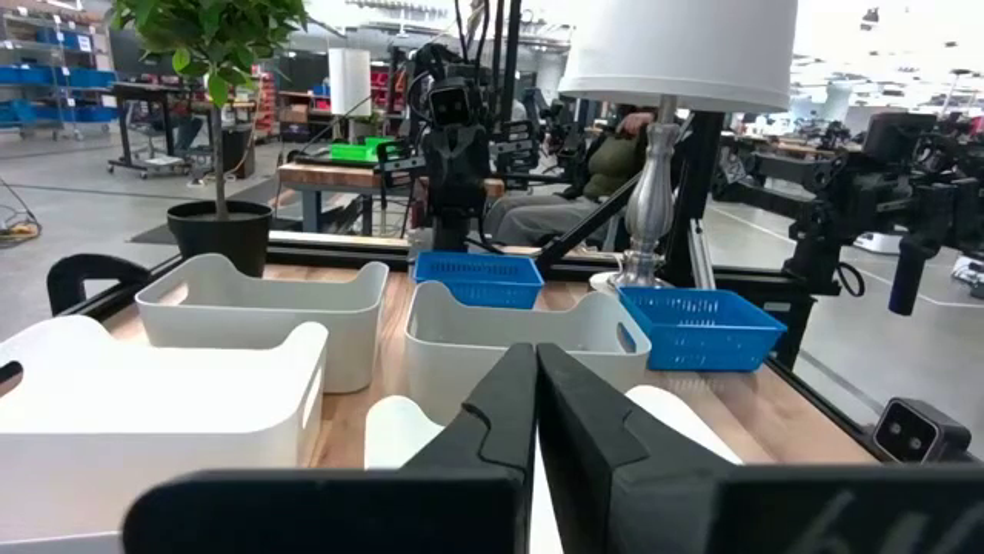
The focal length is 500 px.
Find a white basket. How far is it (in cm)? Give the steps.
Position in the image: (237, 313)
Opposite edges: (142, 317), (377, 328)
Span in the image = √((377 − 142)² + (328 − 317)²) = 235 px
Actual span ≈ 18.8 cm
Depth = focal length × actual span ÷ span in the image = 500 × 18.8 ÷ 235 = 40.0 cm
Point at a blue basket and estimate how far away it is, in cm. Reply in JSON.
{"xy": [712, 333], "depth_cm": 51.8}
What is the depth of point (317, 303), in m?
0.54
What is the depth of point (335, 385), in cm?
44.2
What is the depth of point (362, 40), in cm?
410.2
